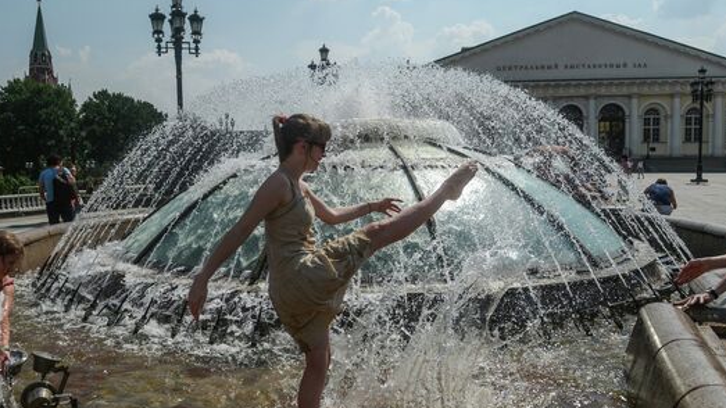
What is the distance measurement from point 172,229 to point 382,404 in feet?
10.2

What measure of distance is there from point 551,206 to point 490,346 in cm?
203

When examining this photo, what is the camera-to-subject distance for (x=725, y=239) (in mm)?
8191

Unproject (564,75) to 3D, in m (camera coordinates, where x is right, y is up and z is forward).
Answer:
(17.06, 10.87, 62.83)

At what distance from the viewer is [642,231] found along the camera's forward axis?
9037mm

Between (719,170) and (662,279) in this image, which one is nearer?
(662,279)

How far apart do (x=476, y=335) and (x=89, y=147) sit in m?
55.3

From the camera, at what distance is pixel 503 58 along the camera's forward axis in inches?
2511

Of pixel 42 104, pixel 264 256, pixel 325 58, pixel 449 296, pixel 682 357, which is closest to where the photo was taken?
pixel 682 357

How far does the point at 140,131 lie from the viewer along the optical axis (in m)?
60.7

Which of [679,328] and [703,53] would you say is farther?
[703,53]

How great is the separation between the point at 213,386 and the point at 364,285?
130cm

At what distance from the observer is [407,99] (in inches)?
381

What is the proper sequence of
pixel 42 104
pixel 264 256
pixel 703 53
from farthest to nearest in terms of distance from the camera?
1. pixel 703 53
2. pixel 42 104
3. pixel 264 256

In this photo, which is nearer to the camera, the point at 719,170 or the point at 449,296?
the point at 449,296

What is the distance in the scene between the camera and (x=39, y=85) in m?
49.8

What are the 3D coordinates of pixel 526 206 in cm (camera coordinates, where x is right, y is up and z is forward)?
(131, -2, 591)

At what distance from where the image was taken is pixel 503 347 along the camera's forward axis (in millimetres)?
4456

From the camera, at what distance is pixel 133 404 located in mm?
3661

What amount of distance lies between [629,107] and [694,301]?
60.5 metres

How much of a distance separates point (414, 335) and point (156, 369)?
1498mm

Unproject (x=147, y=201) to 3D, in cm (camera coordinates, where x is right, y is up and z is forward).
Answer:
(-515, 5, 1754)

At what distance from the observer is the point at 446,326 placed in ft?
13.7
